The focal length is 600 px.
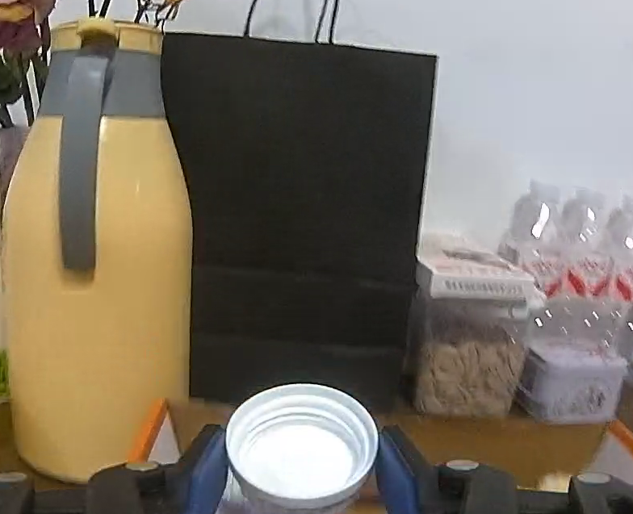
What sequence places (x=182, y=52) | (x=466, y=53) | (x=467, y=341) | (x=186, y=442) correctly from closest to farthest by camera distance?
1. (x=186, y=442)
2. (x=182, y=52)
3. (x=467, y=341)
4. (x=466, y=53)

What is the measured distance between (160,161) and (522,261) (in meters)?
0.398

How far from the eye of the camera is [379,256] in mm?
520

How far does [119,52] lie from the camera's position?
35.7 cm

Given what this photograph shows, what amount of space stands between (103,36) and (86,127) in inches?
3.30

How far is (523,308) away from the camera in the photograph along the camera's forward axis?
511 millimetres

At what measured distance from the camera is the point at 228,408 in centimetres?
38.2

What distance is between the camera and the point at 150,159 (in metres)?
0.379

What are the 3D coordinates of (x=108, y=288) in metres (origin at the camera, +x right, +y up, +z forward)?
(-0.129, -0.019, 0.359)

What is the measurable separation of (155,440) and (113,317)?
0.083 metres

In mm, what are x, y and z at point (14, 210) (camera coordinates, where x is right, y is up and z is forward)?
(-195, 32, 357)

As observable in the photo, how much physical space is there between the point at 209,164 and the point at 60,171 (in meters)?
0.208

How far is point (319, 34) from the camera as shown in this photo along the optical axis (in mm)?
589

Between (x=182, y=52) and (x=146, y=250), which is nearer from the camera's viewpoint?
(x=146, y=250)

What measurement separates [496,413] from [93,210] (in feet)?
1.363

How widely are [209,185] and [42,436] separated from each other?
24.9cm

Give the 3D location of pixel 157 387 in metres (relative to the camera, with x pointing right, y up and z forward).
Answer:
(-0.109, -0.088, 0.394)

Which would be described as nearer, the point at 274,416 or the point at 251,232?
the point at 274,416

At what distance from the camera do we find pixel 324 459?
0.467 ft

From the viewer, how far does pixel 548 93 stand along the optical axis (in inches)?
24.56

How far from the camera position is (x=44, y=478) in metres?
0.381

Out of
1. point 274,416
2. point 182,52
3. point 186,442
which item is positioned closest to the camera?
point 274,416

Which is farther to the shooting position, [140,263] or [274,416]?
[140,263]
